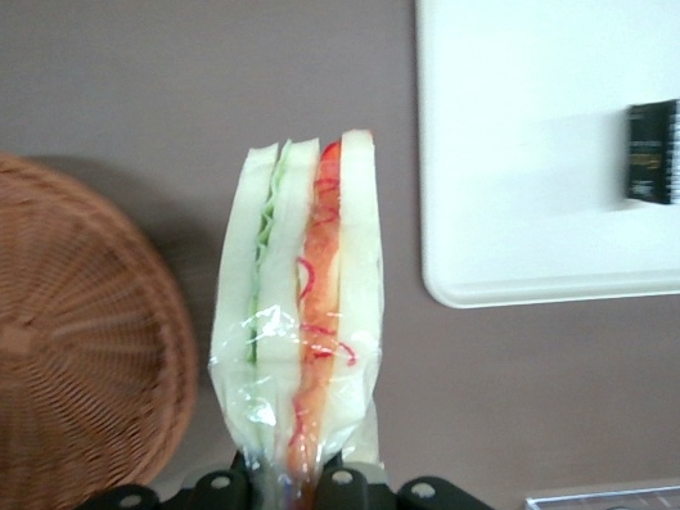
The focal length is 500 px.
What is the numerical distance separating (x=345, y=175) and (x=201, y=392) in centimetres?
31.4

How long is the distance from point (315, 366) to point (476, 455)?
0.377m

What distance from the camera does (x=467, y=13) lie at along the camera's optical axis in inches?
14.50

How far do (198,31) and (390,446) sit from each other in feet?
1.234

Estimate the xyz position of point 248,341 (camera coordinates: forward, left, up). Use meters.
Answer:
(0.141, 0.026, -0.024)

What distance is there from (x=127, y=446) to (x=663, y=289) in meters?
0.472

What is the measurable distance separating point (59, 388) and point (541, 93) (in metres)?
0.453

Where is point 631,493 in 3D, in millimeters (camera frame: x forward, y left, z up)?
(463, -285, -233)

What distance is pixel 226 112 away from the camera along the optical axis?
1.259 feet

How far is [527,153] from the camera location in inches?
15.39

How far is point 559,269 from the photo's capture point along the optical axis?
1.351ft

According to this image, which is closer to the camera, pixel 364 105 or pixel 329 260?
pixel 329 260

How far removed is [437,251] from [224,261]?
0.889ft

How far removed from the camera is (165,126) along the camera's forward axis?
1.262 ft

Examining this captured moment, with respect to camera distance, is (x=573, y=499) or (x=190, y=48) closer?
(x=190, y=48)

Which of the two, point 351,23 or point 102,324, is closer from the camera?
point 351,23

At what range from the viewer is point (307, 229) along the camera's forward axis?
0.162m

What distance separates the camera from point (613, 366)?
17.07 inches

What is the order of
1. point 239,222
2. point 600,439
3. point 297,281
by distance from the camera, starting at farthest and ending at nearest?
point 600,439 > point 239,222 > point 297,281

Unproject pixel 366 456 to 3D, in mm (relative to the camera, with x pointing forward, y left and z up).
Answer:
(130, -7, -54)

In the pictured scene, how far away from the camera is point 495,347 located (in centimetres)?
42.8

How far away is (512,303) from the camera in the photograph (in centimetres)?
41.6

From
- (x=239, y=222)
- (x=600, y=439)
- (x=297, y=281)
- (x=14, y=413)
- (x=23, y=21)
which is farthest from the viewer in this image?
(x=600, y=439)
